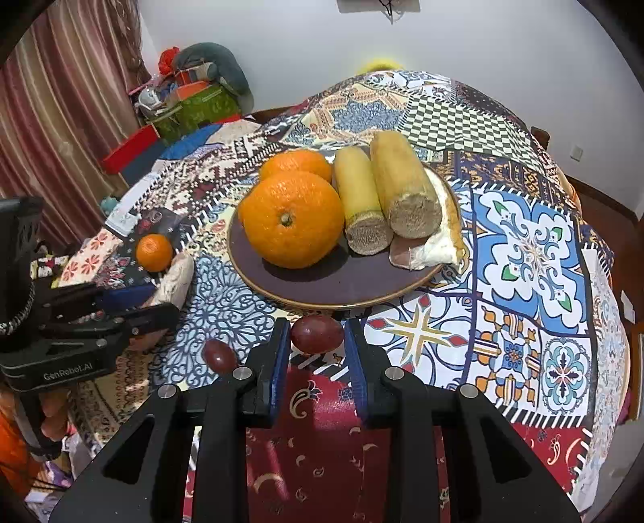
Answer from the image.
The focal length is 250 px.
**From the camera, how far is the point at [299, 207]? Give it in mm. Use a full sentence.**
The depth of the point at [299, 207] is 143 millimetres.

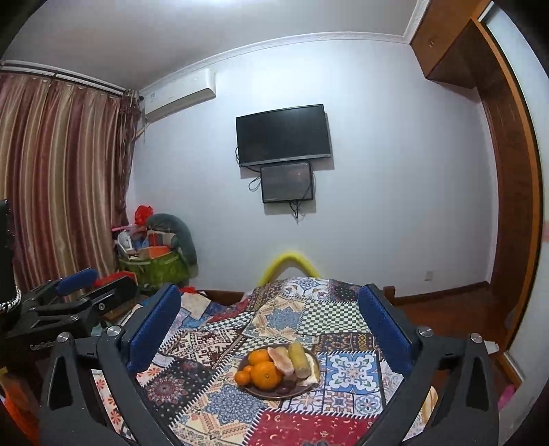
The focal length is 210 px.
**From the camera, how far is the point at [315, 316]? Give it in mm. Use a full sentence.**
The depth of the point at [315, 316] is 700 millimetres.

